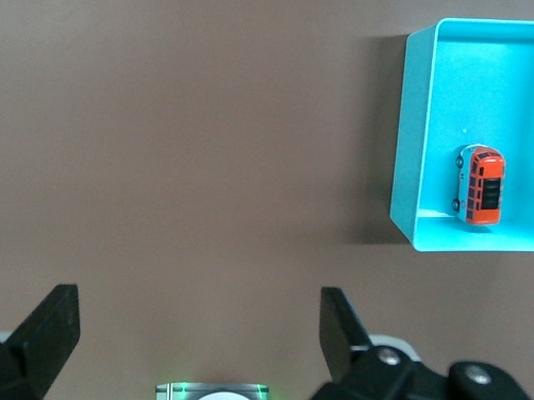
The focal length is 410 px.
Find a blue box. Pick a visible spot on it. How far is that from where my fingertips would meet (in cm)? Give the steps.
Where the fingertips would meet: pixel (203, 296), depth: about 16.4 cm
Blue box: pixel (486, 81), depth: about 64.9 cm
Forward = object depth - fingertip depth = 64.9 - 16.4 = 48.5 cm
Right of the fingertips: about 41.8 cm
Down from the fingertips: about -16.3 cm
Total distance = sqrt(forward^2 + right^2 + down^2) = sqrt(48.5^2 + 41.8^2 + (-16.3)^2) = 66.1 cm
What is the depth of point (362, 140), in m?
0.654
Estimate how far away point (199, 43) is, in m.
0.614
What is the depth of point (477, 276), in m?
0.706
